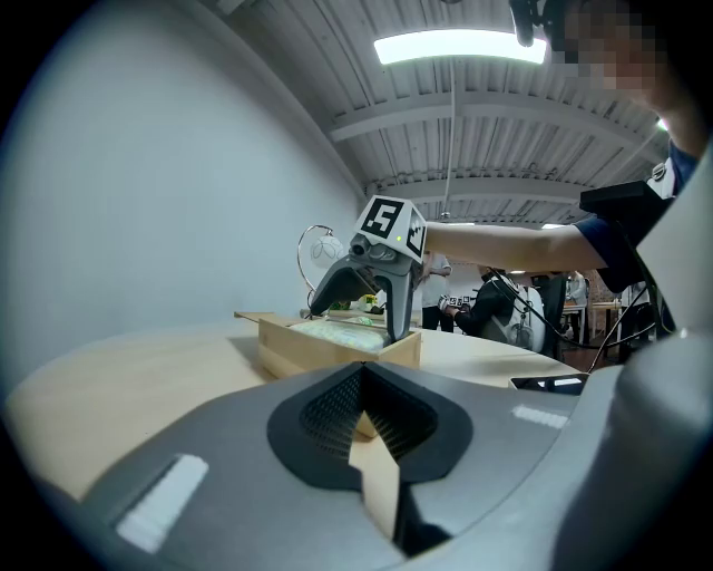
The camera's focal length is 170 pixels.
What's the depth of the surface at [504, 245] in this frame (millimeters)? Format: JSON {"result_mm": 212}
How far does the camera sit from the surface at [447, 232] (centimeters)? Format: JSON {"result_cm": 24.3}
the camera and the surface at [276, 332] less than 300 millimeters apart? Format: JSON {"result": true}
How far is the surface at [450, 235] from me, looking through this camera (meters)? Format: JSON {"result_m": 0.243}
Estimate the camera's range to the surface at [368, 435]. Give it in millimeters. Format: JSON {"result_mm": 124}
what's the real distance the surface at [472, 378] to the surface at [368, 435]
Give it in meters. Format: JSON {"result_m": 0.207}
